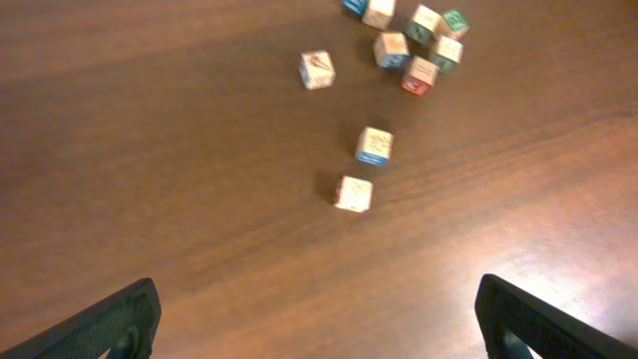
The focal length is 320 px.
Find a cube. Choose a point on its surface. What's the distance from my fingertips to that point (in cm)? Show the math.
Where the fingertips would meet: pixel (316, 295), depth ≈ 9.5 cm
Cube: pixel (315, 66), depth ≈ 37.7 cm
Forward = object depth - fingertip depth = 37.7 - 9.5 = 28.2 cm
Right of the fingertips ≈ -0.4 cm
Down from the fingertips ≈ -16.7 cm
Total distance = sqrt(forward^2 + right^2 + down^2) = sqrt(28.2^2 + (-0.4)^2 + (-16.7)^2) = 32.8 cm
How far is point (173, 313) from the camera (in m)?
0.314
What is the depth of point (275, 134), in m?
0.379
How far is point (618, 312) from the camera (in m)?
0.401
